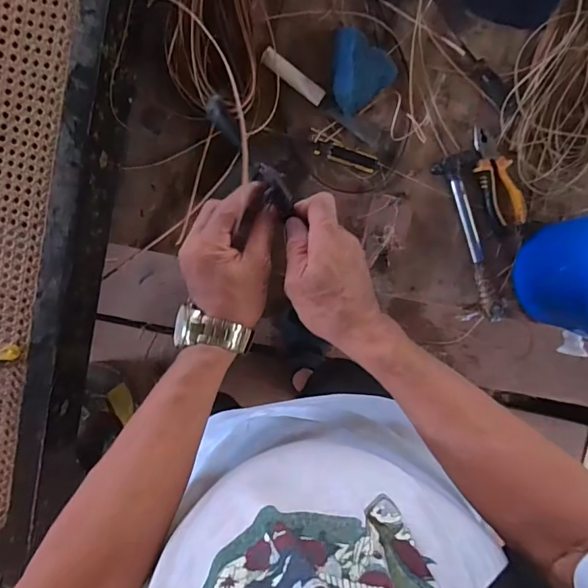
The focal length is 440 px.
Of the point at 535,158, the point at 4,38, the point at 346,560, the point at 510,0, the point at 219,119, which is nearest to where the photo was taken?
the point at 346,560

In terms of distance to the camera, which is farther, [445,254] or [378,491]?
[445,254]

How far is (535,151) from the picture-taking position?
605mm

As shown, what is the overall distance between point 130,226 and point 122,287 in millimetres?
605

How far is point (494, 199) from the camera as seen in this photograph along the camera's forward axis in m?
0.60

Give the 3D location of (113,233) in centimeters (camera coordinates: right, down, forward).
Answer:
(-24.4, -8.2, 59.7)

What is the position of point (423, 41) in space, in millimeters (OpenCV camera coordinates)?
(174, -340, 590)

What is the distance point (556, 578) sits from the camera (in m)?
0.30

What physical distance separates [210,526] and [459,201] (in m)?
0.51

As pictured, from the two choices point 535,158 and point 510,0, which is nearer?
point 510,0

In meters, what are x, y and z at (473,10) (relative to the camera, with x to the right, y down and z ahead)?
(0.239, -0.379, 0.585)

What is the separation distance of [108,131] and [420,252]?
436 millimetres

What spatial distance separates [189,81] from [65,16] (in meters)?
0.15

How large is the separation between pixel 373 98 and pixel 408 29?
3.93 inches

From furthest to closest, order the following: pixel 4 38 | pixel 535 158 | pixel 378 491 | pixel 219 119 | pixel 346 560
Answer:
pixel 535 158 → pixel 4 38 → pixel 219 119 → pixel 378 491 → pixel 346 560

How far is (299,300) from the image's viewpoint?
0.38 meters

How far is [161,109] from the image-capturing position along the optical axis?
1.922 feet

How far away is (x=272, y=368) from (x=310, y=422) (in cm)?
84.9

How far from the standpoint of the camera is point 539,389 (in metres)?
1.30

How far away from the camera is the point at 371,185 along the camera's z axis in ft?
2.00

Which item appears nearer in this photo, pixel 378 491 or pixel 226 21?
pixel 378 491

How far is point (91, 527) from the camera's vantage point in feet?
1.00

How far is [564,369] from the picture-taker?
1279 millimetres
